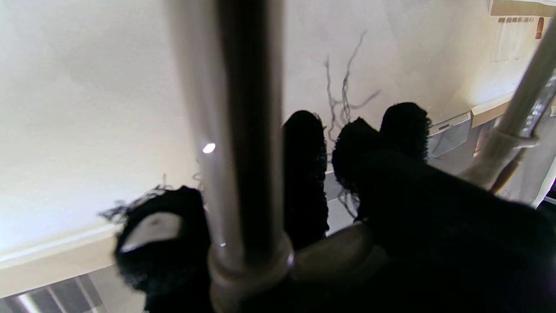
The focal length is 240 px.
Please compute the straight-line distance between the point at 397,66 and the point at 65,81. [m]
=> 0.35 meters
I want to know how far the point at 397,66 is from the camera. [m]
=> 0.31 meters
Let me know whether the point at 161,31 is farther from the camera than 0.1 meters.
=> yep
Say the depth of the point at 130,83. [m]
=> 0.19 meters
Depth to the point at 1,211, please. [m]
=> 0.18 meters
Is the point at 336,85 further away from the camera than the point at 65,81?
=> yep
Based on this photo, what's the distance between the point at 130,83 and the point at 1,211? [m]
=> 0.14 meters
